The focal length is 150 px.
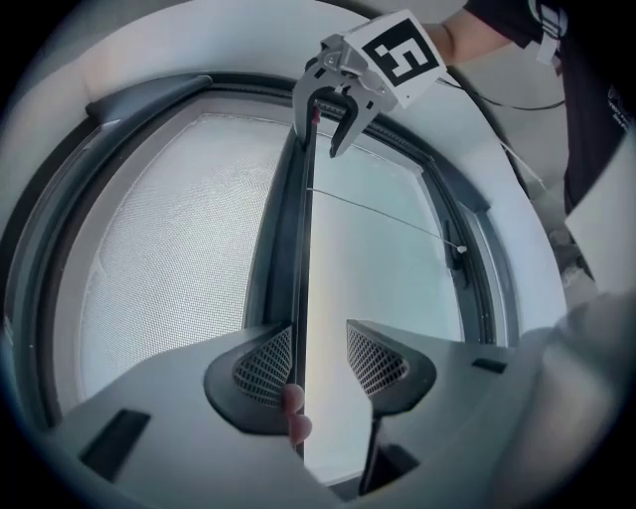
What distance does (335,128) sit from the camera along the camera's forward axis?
14.37 inches

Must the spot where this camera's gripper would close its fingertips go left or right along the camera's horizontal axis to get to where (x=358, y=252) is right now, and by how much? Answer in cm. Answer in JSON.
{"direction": "right", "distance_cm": 5.9}

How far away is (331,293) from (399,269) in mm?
151

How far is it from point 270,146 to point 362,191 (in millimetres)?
231

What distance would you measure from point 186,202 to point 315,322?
0.269 meters

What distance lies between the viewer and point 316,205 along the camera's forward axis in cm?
26.1

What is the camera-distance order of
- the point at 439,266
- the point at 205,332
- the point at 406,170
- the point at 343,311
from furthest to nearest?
1. the point at 406,170
2. the point at 439,266
3. the point at 343,311
4. the point at 205,332

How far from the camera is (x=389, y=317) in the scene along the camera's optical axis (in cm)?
22.1

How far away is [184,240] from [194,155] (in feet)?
0.642

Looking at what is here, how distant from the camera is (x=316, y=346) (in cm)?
17.4

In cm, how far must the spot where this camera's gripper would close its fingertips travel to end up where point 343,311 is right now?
10.2

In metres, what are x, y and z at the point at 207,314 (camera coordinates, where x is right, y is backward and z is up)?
(-0.134, -0.149, -0.075)

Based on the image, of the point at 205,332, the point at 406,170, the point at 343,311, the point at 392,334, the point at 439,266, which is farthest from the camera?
the point at 406,170

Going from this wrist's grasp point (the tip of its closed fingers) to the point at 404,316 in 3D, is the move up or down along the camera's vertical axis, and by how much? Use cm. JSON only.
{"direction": "down", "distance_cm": 5.9}

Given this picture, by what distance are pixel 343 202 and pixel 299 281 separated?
0.706ft

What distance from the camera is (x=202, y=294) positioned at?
15.5cm

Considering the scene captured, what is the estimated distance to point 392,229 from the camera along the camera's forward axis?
11.91 inches

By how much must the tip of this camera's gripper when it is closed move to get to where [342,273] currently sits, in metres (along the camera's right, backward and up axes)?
(0.028, -0.116, 0.021)

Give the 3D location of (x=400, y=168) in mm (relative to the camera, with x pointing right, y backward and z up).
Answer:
(292, -454, 300)

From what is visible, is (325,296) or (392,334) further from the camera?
(325,296)

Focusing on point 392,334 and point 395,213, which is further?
point 395,213

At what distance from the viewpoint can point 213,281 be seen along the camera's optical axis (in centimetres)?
16.5

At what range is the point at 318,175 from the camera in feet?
0.968

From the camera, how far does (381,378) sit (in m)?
0.068

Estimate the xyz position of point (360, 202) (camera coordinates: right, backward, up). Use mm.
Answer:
(88, -303, 107)

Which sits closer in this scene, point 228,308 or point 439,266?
point 228,308

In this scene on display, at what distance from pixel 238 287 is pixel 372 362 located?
0.547 ft
